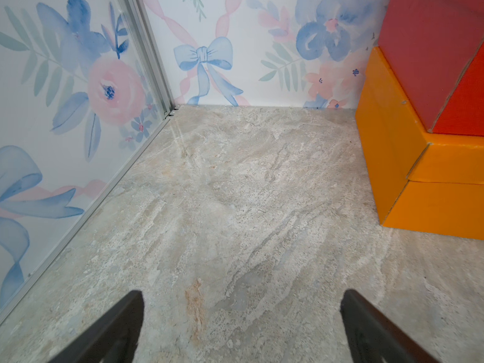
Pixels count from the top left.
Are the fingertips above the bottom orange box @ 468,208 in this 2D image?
No.
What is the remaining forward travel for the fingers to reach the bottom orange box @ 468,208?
10.8 cm or so.
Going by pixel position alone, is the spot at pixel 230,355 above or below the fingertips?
The spot at pixel 230,355 appears below the fingertips in the shot.
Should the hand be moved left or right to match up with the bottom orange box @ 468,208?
Right!
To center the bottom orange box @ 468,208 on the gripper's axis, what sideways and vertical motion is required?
Shift 21.8 cm right and 2.9 cm down.
